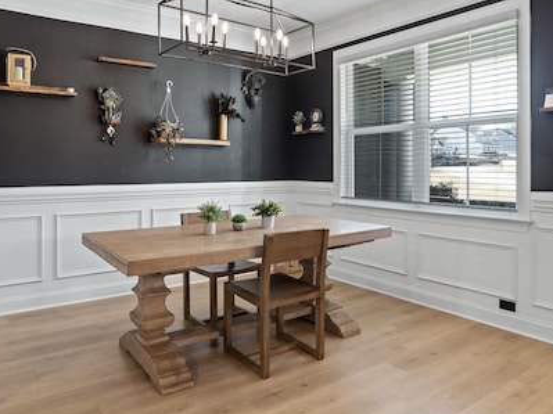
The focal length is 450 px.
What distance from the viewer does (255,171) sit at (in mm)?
5048

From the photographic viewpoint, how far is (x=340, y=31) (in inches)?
176

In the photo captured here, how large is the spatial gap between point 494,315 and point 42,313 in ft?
11.6

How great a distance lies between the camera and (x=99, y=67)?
12.9 feet

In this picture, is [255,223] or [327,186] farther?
[327,186]

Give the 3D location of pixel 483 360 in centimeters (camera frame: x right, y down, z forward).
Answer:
(127, 94, 286)

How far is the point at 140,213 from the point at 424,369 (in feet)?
9.19

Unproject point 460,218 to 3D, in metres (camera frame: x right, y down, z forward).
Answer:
(1.48, 0.08, 3.62)

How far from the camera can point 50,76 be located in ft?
12.2

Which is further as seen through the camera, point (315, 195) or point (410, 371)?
point (315, 195)

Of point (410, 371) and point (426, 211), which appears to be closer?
point (410, 371)

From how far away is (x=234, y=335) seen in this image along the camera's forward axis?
323 centimetres

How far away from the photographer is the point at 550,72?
2.98 m

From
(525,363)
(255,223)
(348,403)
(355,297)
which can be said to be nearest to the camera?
(348,403)

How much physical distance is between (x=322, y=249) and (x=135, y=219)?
220cm

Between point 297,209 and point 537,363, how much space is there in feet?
9.58

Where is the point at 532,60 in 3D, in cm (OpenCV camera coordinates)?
(179, -103, 307)

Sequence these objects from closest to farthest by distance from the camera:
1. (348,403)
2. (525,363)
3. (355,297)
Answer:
(348,403)
(525,363)
(355,297)

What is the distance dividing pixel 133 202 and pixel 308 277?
1853 mm

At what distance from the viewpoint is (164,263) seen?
7.56ft

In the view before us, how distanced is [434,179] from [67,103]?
3.28 metres

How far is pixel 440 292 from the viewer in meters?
3.82

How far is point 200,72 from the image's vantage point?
453 centimetres
